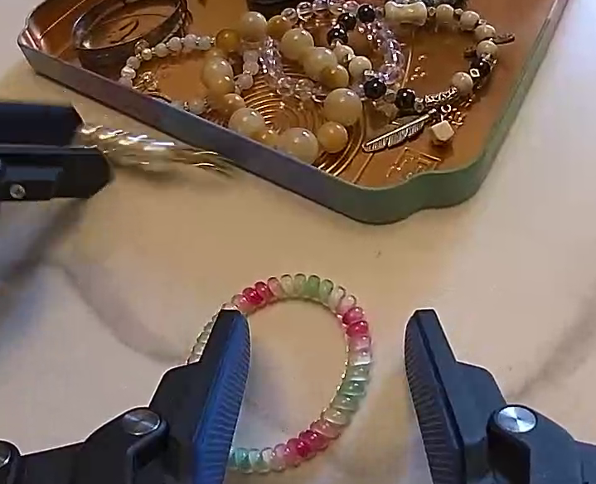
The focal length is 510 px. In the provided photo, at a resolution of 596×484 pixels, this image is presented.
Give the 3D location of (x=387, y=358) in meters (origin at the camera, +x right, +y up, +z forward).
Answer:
(0.023, -0.031, 0.131)

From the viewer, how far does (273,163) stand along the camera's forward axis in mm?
156

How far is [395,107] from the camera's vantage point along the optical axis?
170 millimetres

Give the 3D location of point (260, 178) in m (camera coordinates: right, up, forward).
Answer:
(-0.012, 0.021, 0.169)

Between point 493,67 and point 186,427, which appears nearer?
point 186,427

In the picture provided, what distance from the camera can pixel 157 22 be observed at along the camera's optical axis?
23.5 cm

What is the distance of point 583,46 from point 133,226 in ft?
0.618

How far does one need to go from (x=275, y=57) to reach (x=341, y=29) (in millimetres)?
28

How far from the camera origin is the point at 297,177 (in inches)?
6.11

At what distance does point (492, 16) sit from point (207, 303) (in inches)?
6.41

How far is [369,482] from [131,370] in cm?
7.4

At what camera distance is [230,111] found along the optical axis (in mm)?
176

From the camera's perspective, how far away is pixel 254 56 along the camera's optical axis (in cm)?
19.5

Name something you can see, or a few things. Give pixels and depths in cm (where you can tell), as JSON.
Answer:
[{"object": "pearl pin", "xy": [142, 150], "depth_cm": 17.9}, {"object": "pink-green bead bracelet", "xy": [319, 373]}, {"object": "copper tray", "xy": [545, 25]}]

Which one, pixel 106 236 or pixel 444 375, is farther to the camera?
pixel 106 236

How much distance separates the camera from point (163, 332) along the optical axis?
147 mm

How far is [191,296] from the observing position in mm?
152

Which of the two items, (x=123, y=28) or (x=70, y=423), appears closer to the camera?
(x=70, y=423)
